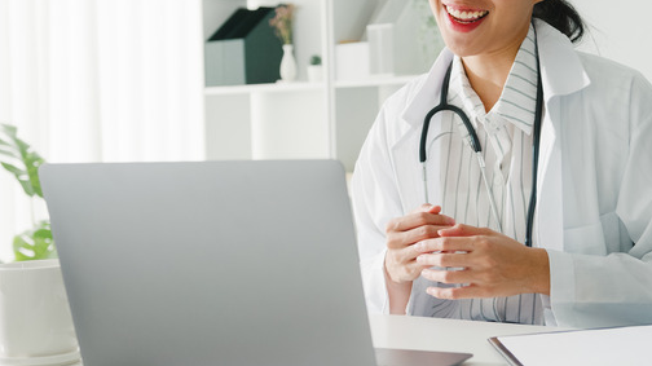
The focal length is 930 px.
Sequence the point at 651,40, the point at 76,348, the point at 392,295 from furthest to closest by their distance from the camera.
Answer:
the point at 651,40
the point at 392,295
the point at 76,348

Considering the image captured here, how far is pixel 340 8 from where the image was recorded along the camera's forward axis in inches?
134

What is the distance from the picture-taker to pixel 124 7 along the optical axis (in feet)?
12.9

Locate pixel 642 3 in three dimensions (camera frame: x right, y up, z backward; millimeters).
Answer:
(1008, 573, -2894)

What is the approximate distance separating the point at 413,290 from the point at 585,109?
1.30 feet

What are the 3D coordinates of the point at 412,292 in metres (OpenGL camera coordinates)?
(0.13, -0.17, -1.45)

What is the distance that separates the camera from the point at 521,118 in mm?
1502

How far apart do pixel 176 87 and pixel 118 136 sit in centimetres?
36

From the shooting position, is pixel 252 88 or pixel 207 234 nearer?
pixel 207 234

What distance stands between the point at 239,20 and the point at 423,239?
2.75 m

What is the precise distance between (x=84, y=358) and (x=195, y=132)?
129 inches

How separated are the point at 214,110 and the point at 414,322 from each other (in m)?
2.79

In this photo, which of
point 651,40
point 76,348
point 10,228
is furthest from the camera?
point 10,228

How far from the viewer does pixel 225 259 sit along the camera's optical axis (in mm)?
850

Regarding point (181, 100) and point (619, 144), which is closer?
point (619, 144)

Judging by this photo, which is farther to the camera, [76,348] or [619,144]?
[619,144]

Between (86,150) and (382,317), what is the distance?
276 centimetres

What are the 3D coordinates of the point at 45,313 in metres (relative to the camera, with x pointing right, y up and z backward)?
(-0.31, -0.14, -1.05)

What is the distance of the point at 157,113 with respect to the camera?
4076mm

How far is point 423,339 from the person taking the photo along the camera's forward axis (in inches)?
43.1

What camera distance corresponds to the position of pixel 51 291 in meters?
1.04

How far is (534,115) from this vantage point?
4.94ft

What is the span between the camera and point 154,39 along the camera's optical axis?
4.05 meters
